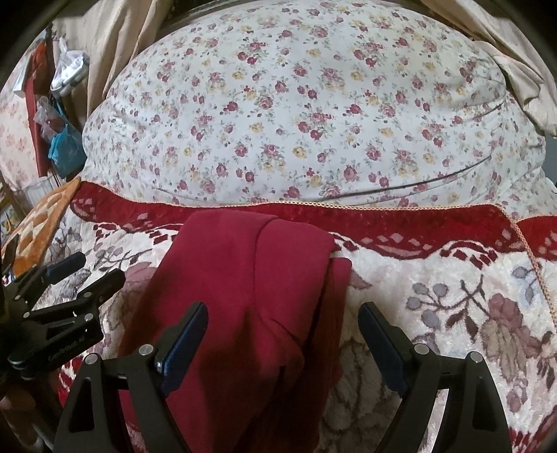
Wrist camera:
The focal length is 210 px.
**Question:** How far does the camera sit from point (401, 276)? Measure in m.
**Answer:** 0.251 meters

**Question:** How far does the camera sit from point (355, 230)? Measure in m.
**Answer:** 0.343 meters

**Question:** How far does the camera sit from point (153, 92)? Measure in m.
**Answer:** 0.408 meters

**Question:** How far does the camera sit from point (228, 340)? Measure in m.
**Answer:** 0.142 meters

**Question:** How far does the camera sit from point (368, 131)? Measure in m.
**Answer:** 0.347 meters

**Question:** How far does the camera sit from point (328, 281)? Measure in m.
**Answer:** 0.183 meters

